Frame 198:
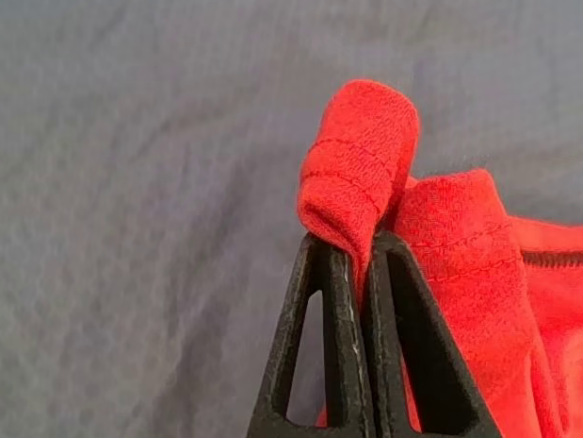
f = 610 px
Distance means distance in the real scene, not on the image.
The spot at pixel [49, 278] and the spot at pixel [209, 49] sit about 12 cm from each other.
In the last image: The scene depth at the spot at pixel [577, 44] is 33 cm.
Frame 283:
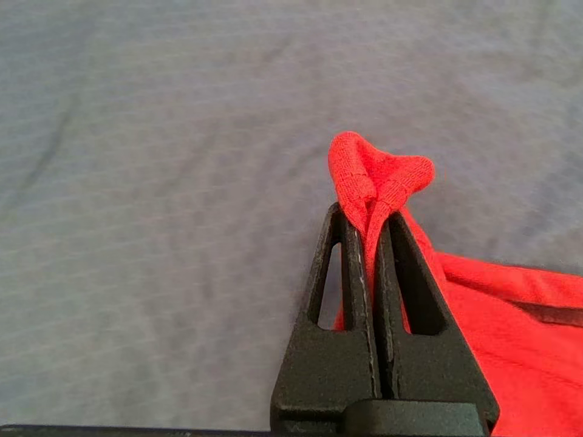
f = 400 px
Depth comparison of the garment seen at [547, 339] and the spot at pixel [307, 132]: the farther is the spot at pixel [307, 132].
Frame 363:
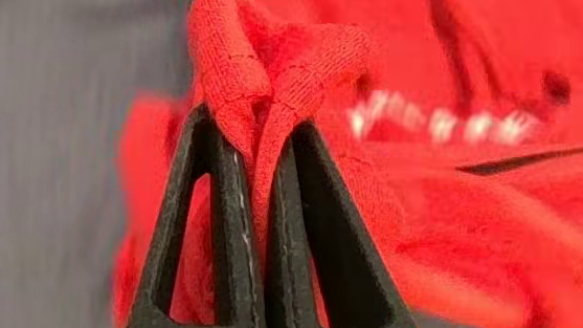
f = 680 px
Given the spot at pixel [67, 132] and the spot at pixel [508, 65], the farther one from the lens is the spot at pixel [508, 65].
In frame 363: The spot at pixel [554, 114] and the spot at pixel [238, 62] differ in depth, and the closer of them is the spot at pixel [238, 62].
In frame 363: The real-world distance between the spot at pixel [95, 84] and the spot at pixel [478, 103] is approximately 19 cm.
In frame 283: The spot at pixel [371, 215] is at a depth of 11 cm.
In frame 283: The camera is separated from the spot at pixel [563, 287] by 14 cm.
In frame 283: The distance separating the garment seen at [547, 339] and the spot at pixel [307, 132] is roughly 12 cm.
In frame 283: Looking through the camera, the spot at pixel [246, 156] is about 17 cm away.
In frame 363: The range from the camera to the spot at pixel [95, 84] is 32 cm.
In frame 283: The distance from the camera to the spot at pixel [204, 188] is 16 cm.
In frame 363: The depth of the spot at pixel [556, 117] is 37 cm.
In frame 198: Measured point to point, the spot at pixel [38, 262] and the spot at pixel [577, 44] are 28 cm apart.
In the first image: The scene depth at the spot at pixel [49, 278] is 23 cm.
